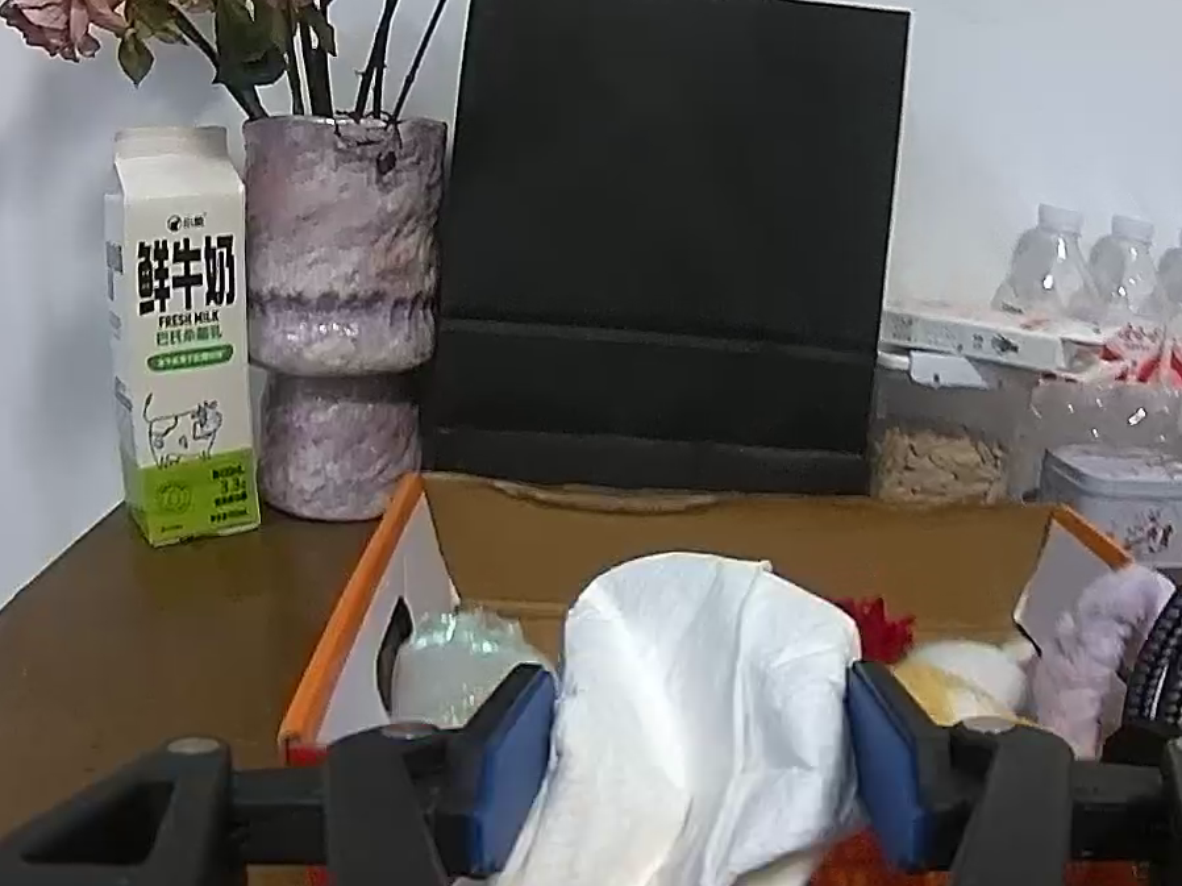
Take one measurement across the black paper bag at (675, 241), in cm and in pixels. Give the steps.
True size ≈ 25.5 cm
Edges: (442, 218), (885, 262)
Size in the image = √((885 - 442)² + (262 - 218)²) = 445 px
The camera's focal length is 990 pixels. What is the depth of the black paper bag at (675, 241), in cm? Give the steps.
Depth = focal length · true size / size in the image = 990 · 25.5 / 445 = 56.7 cm
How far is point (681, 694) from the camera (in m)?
0.14
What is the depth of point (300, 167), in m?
0.50
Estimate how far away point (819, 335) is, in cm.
56.7
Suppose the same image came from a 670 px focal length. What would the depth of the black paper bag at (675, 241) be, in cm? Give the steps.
Depth = focal length · true size / size in the image = 670 · 25.5 / 445 = 38.4 cm
